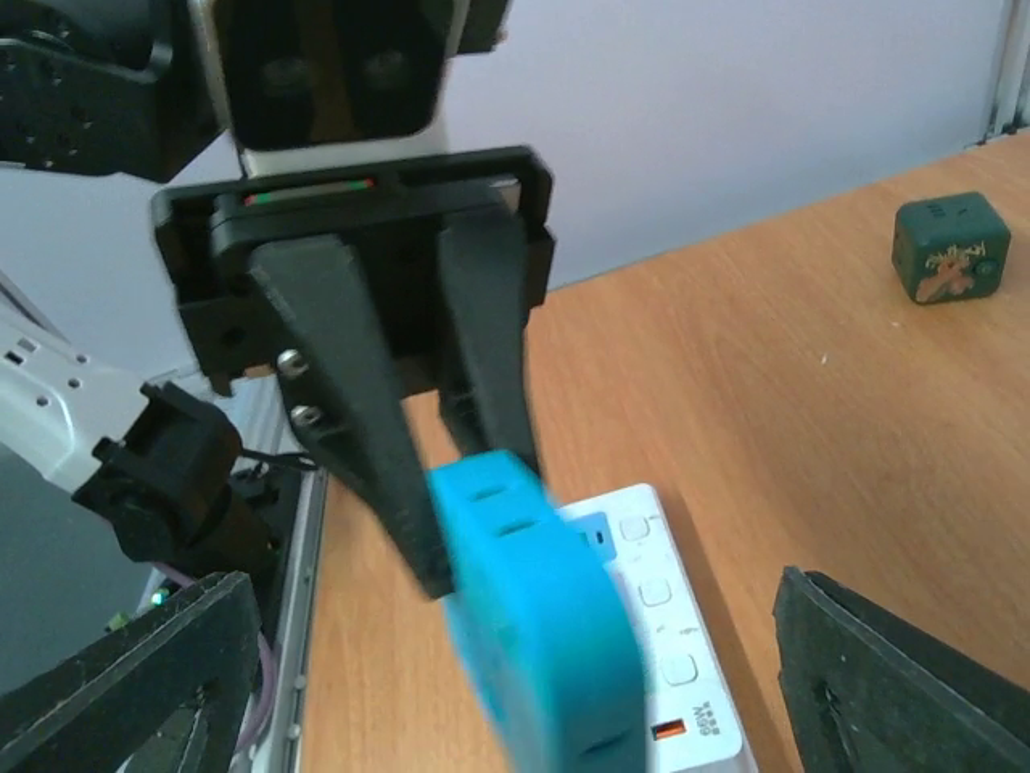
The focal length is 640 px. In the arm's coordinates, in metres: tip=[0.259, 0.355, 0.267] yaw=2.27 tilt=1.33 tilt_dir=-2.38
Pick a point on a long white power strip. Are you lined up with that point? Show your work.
Long white power strip: at (696, 723)
Where the gripper would land if it went straight down: (514, 606)
Gap right in the picture ≈ 0.024 m
Gap up in the picture ≈ 0.046 m, after correcting for the viewing angle (in raw pixels, the point is below the landing spot)
Picture right, in the arm's axes = (cos(yaw), sin(yaw)) = (cos(2.27), sin(2.27)) = (-0.644, 0.765)
Picture up, in the arm's axes = (-sin(yaw), cos(yaw)) = (-0.765, -0.644)
Move = gap right × picture right + gap up × picture up = 0.024 × (-0.644, 0.765) + 0.046 × (-0.765, -0.644) = (-0.051, -0.011) m
Goal = tip + move = (0.259, 0.355) + (-0.051, -0.011) = (0.208, 0.344) m
Distance to move = √((-0.051)² + (-0.011)²) = 0.052 m
Lined up (within 0.02 m)? 0.052 ≥ 0.02, so no
